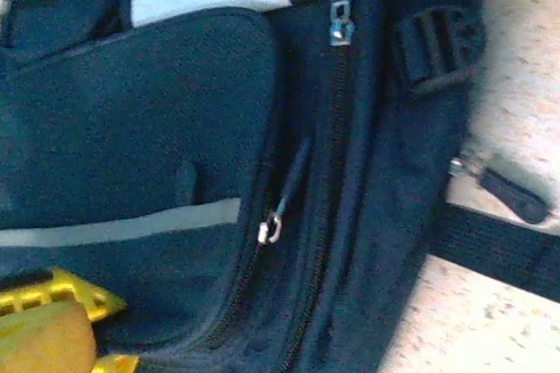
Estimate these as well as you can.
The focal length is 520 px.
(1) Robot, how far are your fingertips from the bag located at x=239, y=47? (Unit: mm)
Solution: About 153 mm
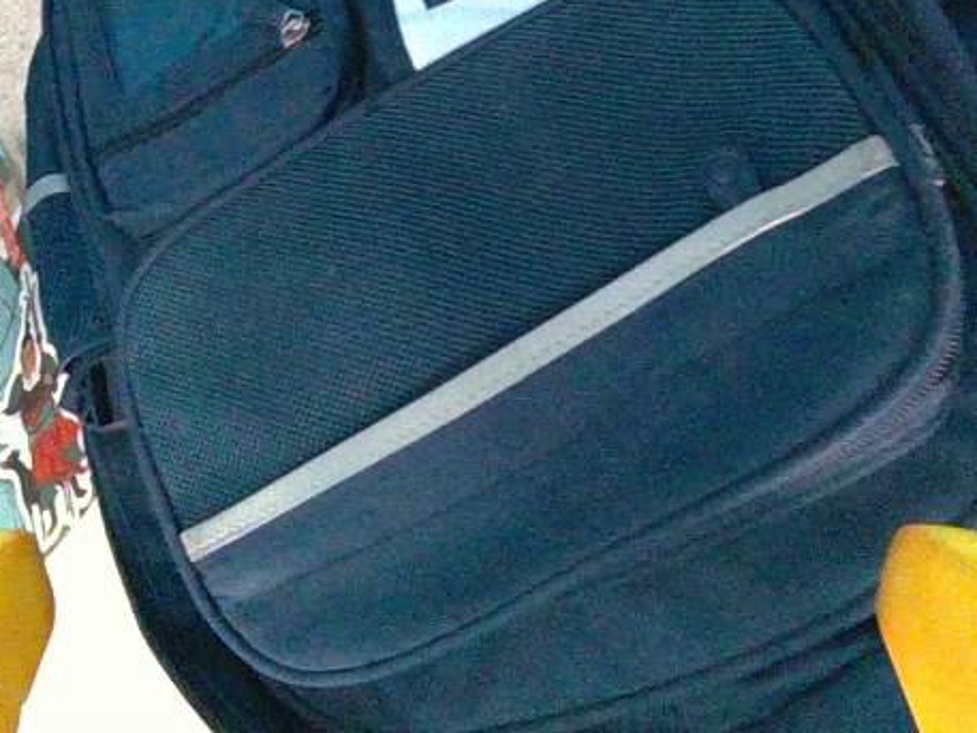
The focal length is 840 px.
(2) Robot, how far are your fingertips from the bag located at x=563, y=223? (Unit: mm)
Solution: About 158 mm
